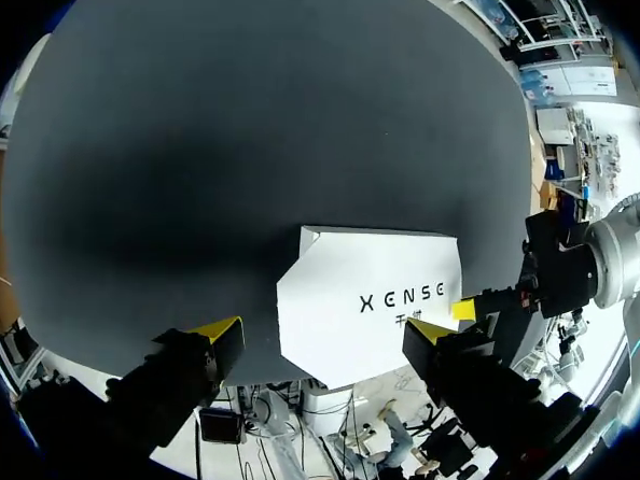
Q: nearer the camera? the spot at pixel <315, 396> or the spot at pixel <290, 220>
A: spot at pixel <290, 220>
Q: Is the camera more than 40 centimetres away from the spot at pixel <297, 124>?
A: no
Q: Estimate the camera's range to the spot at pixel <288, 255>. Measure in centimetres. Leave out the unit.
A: 23.0
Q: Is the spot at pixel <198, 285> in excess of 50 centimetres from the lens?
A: no
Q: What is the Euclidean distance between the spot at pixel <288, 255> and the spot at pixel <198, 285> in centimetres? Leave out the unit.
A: 9.9
